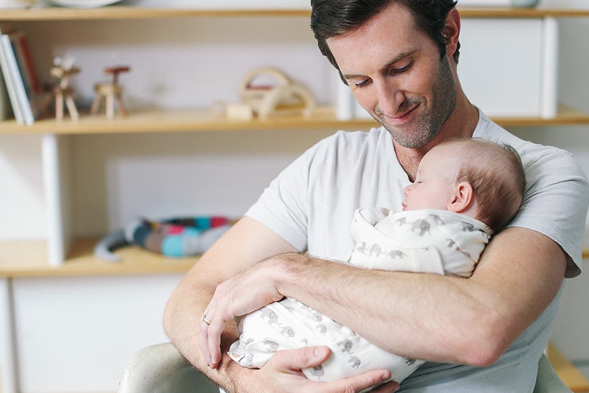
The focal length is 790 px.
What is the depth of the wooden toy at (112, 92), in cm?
260.2
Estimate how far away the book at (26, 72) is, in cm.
261.9
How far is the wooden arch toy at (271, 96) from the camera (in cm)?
269.9
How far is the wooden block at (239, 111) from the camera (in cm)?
258.2
